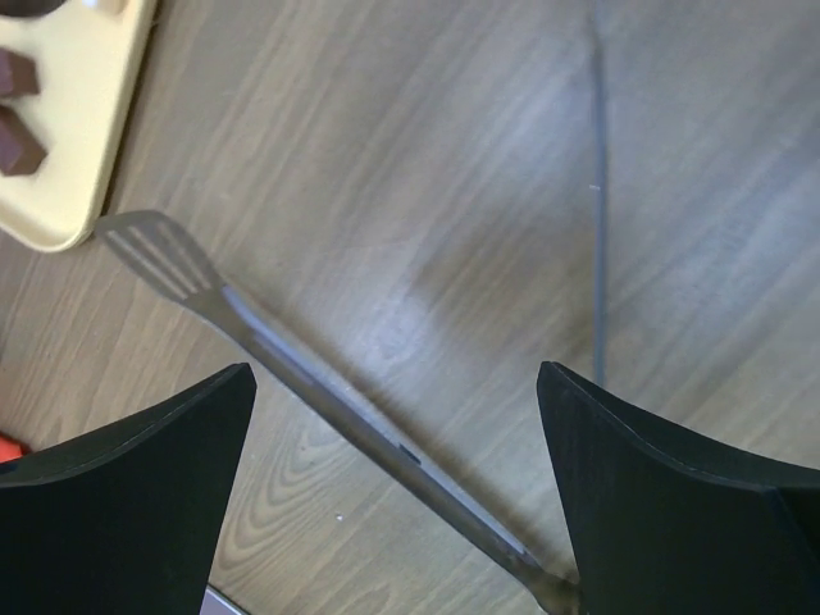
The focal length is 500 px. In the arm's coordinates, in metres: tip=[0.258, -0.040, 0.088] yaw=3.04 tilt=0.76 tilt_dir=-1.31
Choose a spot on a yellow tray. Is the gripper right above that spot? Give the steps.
Yellow tray: at (86, 50)
Where the gripper would land: (454, 326)
Gap right in the picture ≈ -0.183 m
Gap up in the picture ≈ 0.131 m
Picture right, in the arm's axes = (cos(yaw), sin(yaw)) = (cos(3.04), sin(3.04)) = (-0.995, 0.101)
Picture up, in the arm's axes = (-sin(yaw), cos(yaw)) = (-0.101, -0.995)
Move = gap right × picture right + gap up × picture up = -0.183 × (-0.995, 0.101) + 0.131 × (-0.101, -0.995) = (0.169, -0.149) m
Goal = tip + move = (0.258, -0.040) + (0.169, -0.149) = (0.427, -0.189) m
Distance to move = √(0.169² + (-0.149)²) = 0.225 m
Lined up (within 0.02 m)? 0.225 ≥ 0.02, so no
